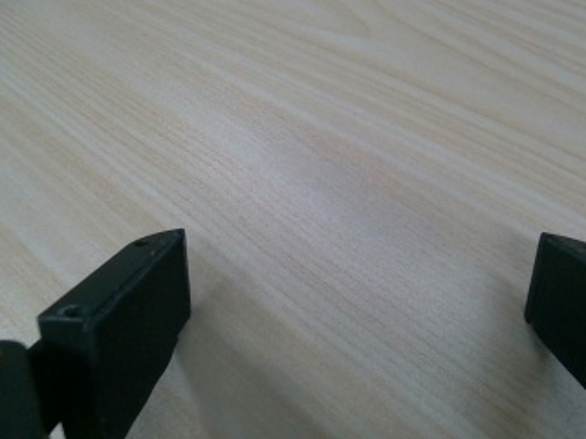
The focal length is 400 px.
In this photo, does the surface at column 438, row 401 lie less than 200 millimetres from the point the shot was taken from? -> Yes.
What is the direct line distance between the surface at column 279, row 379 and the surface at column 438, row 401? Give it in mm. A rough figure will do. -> About 39 millimetres.
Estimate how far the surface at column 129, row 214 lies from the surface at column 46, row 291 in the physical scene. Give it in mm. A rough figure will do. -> About 29 millimetres.
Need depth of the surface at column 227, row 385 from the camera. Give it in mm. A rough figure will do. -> About 98 millimetres.
